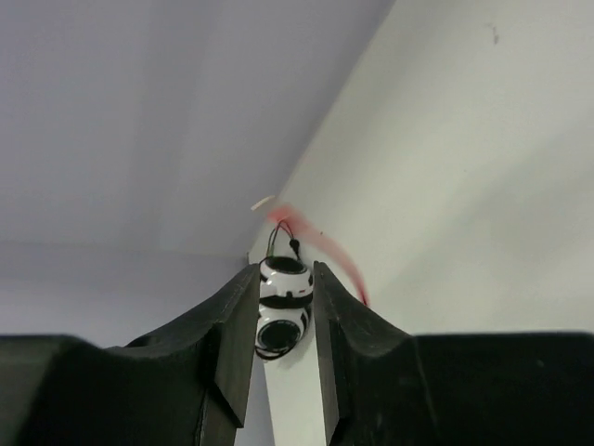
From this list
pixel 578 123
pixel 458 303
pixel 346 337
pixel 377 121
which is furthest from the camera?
pixel 377 121

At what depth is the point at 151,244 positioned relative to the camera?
2.714 ft

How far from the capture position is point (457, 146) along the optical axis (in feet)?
1.190

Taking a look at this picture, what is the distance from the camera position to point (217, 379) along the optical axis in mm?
79

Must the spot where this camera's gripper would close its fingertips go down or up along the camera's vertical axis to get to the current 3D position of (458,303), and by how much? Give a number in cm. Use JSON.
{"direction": "down", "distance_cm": 5.3}

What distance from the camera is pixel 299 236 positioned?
65.3 centimetres

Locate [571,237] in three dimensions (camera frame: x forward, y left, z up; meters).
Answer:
(0.261, -0.196, -0.009)

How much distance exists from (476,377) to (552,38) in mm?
357

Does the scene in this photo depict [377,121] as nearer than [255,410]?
Yes

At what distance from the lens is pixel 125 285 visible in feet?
2.554

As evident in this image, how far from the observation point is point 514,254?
0.297m

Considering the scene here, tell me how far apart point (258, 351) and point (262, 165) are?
334mm

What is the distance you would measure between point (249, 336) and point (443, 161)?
0.320 metres

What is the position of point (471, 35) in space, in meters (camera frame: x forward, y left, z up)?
(0.361, -0.172, 0.189)

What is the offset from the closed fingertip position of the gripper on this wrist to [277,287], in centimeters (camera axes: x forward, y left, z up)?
(37.9, 2.5, -7.0)

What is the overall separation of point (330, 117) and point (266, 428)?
1.965 ft

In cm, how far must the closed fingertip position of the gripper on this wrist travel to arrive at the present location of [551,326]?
23.0

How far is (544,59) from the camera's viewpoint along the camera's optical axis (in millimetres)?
293

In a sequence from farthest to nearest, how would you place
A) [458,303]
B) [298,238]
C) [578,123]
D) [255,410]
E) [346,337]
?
[255,410], [298,238], [458,303], [578,123], [346,337]

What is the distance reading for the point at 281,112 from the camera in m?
0.611

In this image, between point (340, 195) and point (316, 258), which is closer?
point (340, 195)

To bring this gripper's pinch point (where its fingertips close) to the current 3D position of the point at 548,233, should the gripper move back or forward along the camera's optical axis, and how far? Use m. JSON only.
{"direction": "forward", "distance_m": 0.126}

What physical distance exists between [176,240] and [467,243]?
0.658 meters

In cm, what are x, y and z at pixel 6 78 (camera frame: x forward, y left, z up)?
(49.2, 39.6, 19.9)

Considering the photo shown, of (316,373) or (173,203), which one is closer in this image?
(316,373)

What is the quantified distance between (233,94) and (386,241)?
1.084 feet

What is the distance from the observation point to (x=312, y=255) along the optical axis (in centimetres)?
60.2
